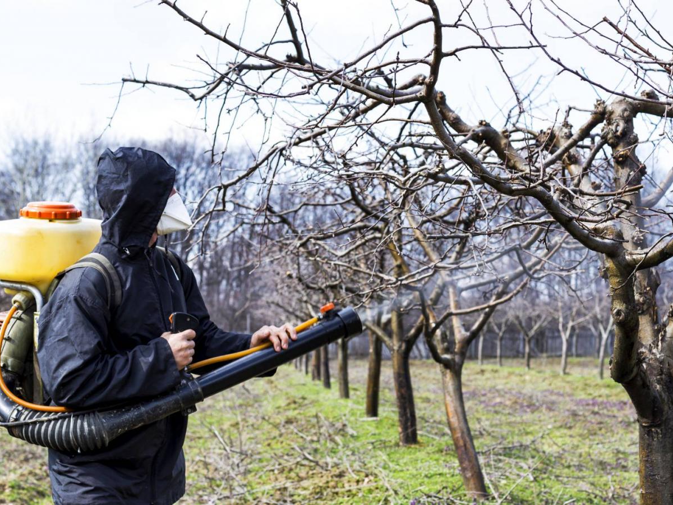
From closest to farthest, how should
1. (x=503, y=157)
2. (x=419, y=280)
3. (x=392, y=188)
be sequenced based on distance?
(x=503, y=157), (x=419, y=280), (x=392, y=188)

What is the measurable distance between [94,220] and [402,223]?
2361 millimetres

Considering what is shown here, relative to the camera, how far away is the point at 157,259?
2948 millimetres

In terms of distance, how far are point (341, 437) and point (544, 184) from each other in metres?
6.28

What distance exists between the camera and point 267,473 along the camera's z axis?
7.03m

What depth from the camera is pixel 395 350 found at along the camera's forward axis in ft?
28.0

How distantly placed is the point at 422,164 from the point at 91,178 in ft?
79.2

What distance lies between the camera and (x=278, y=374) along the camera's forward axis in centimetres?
2329

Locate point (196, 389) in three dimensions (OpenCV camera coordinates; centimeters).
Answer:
(-52, 50, 265)

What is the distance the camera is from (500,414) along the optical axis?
12.0m

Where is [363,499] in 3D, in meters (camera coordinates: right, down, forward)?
(0.22, 2.01, 5.85)

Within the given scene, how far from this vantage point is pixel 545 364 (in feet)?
102

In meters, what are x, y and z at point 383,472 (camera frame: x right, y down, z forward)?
(0.43, 2.00, 6.53)

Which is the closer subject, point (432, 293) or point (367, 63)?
point (367, 63)

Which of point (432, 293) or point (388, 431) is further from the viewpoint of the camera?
point (388, 431)

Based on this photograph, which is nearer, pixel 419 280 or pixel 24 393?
pixel 24 393

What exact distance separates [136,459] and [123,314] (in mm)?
535

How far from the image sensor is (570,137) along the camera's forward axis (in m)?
4.04

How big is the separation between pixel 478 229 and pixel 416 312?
8.70 metres

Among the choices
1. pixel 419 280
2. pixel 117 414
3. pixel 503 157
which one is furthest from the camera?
pixel 419 280

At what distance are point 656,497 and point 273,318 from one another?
20.3 metres

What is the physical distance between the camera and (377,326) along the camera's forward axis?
908 centimetres

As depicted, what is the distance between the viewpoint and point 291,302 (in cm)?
1805
